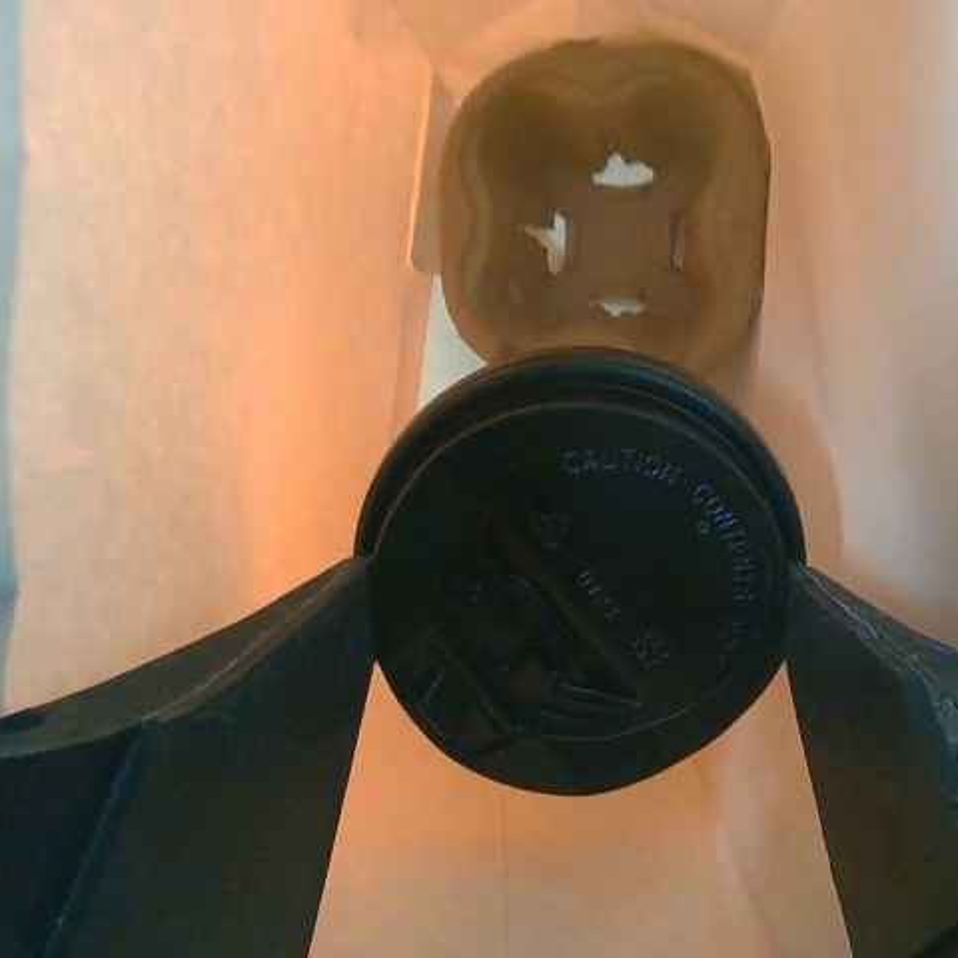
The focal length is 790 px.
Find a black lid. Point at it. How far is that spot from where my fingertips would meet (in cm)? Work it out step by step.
Where the fingertips would meet: at (581, 581), depth ≈ 14.9 cm
Black lid: at (579, 537), depth ≈ 13.9 cm
Ahead = object depth - fingertip depth = 13.9 - 14.9 = -1.0 cm
Right of the fingertips ≈ 0.0 cm
Down from the fingertips ≈ -0.9 cm
Distance = sqrt(ahead^2 + right^2 + down^2) = sqrt((-1.0)^2 + 0.0^2 + (-0.9)^2) = 1.3 cm
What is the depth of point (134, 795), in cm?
6.9
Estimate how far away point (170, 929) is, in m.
0.077
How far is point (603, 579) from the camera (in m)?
0.141
